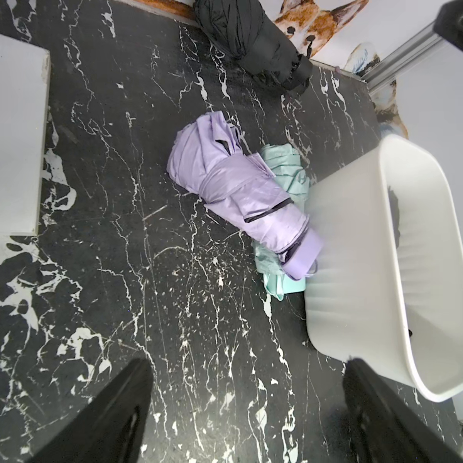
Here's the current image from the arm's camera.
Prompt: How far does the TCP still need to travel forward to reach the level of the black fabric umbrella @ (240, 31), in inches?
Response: 11.7 in.

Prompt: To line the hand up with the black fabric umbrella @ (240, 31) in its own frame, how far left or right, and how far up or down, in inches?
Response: Left by 0.4 in, then up by 5.5 in.

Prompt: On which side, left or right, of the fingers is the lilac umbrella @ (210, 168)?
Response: Left.

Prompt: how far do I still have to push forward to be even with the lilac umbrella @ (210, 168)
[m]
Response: 0.174 m.

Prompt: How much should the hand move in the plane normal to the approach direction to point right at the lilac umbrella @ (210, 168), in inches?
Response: Left by 1.4 in, then up by 1.0 in.

